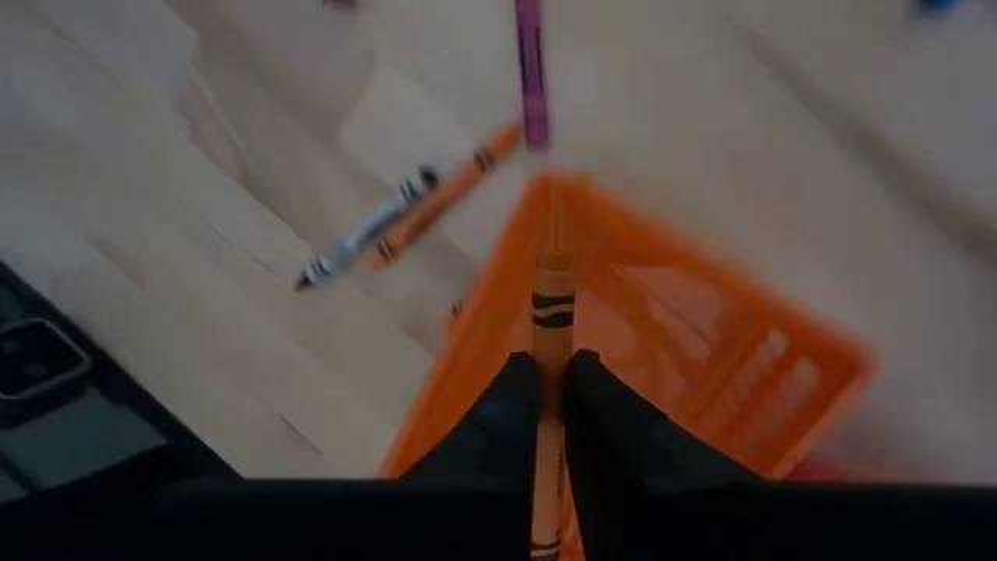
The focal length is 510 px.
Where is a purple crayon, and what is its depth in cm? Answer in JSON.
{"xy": [531, 95], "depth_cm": 19.7}
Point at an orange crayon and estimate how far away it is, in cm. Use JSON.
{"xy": [496, 150], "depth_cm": 20.3}
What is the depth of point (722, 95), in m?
0.181
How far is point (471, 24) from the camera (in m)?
0.198
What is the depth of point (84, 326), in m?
0.299
